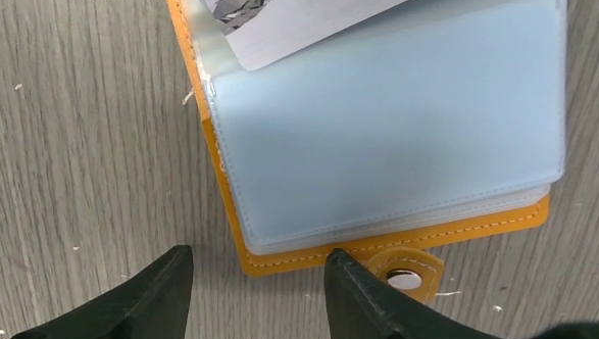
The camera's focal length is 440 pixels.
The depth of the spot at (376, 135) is 126 millimetres.
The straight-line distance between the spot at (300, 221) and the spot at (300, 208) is 4 millimetres.
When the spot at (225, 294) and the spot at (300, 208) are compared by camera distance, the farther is the spot at (225, 294).
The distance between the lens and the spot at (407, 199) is 133 millimetres.
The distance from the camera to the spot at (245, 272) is 151 millimetres.
